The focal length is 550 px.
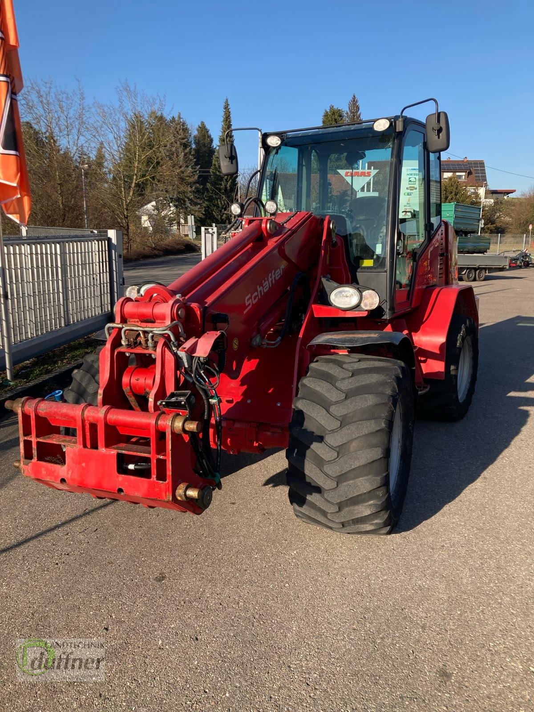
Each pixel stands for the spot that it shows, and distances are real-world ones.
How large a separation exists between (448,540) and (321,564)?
90 centimetres

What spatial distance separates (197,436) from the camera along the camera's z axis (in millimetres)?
2994

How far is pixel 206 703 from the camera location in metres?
2.32

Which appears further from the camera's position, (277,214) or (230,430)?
(277,214)

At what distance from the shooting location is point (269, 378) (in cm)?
425

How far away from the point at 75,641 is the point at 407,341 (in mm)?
2839

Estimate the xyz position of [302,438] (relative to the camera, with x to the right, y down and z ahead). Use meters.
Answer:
(0.21, 0.50, 3.30)

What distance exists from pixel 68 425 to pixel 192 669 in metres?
1.37

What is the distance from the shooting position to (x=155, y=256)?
30.1 metres

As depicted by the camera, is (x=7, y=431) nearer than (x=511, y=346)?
Yes

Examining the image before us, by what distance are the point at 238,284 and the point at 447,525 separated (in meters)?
2.15

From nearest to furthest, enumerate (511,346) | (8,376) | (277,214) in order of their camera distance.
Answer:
(277,214) < (8,376) < (511,346)

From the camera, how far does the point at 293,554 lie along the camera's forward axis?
3.38 meters

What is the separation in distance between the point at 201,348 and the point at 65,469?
0.97 metres

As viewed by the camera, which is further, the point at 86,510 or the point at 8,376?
the point at 8,376

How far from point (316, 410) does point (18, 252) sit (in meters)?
5.52

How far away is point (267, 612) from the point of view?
2.87m

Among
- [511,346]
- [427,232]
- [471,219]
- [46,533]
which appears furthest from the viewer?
[471,219]

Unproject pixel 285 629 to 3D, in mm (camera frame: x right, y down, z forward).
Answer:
(94, 1363, 2740)

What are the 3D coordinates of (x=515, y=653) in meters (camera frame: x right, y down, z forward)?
(1.17, 1.40, 2.59)

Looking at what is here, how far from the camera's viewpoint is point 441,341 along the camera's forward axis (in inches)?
197

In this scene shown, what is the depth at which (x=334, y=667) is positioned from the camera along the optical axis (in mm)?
2506

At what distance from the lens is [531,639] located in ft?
8.80
